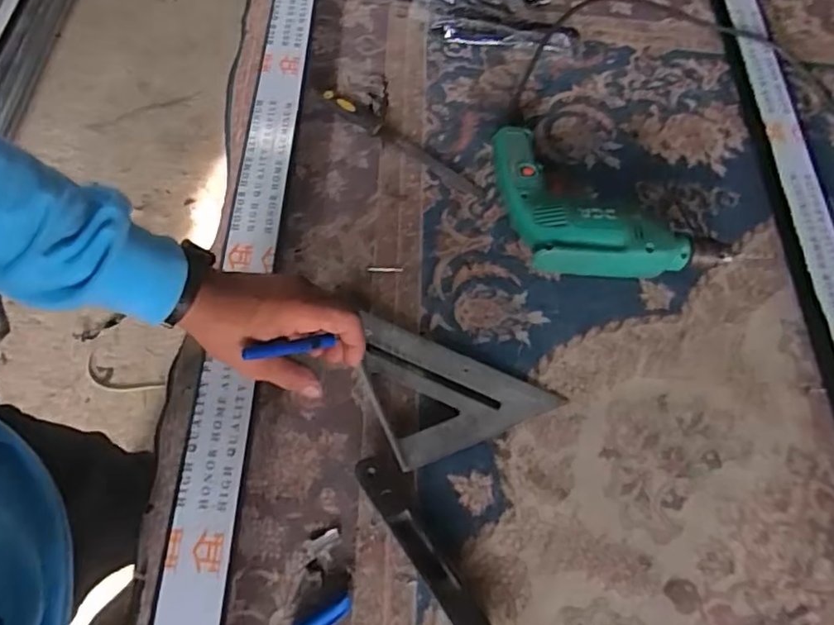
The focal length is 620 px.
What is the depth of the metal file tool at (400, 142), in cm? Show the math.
Edge pixels: (327, 89), (488, 194)
Real span parallel to the image plane ≈ 22.9 cm
Apparent span = √((488 - 327)² + (194 - 89)²) = 192 px
Distance = focal length · real span / apparent span = 620 · 22.9 / 192 = 73.9 cm
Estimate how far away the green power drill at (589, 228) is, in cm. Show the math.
Edge pixels: (501, 127), (726, 261)
Real span parallel to the image plane ≈ 29.3 cm
Apparent span = √((726 - 501)² + (261 - 127)²) = 262 px
Distance = focal length · real span / apparent span = 620 · 29.3 / 262 = 69.3 cm
